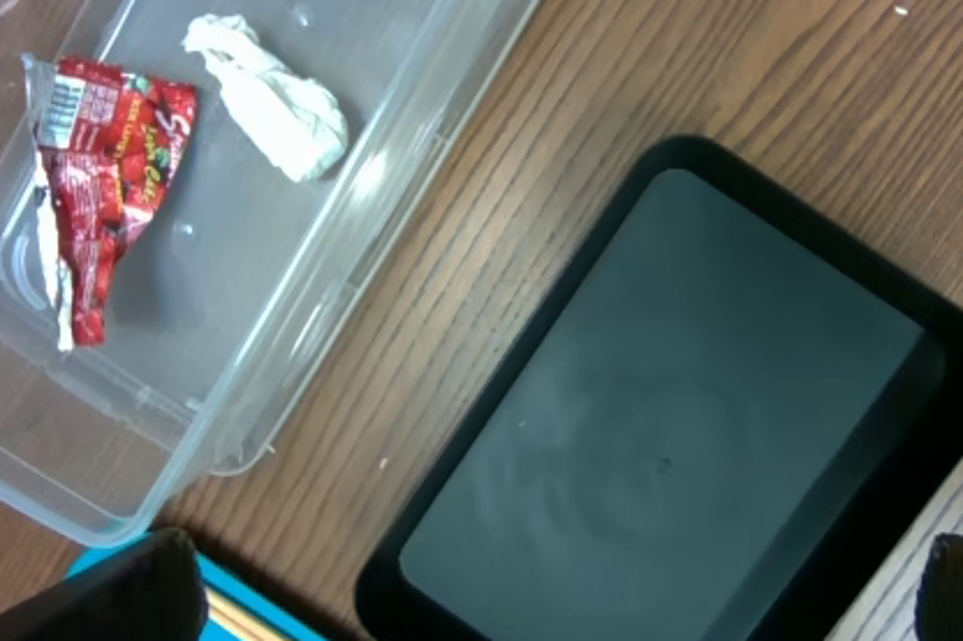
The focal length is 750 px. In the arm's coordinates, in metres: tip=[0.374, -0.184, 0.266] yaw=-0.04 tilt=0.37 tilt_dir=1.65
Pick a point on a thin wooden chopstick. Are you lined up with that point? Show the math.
Thin wooden chopstick: at (230, 616)
Spot straight below the gripper: (585, 333)
Gap right in the image: about -0.182 m
Gap up in the image: about -0.148 m
Image right, in the arm's axes = (cos(yaw), sin(yaw)) = (cos(-0.04), sin(-0.04)) = (0.999, -0.040)
Image up, in the arm's axes = (-sin(yaw), cos(yaw)) = (0.040, 0.999)
Move = gap right * image right + gap up * image up = -0.182 * (0.999, -0.040) + (-0.148) * (0.040, 0.999) = (-0.188, -0.141) m
Goal = tip + move = (0.374, -0.184) + (-0.188, -0.141) = (0.186, -0.325) m
Distance to move = sqrt((-0.188)^2 + (-0.141)^2) = 0.235 m
Lined up (within 0.02 m)? 0.235 >= 0.02, so no
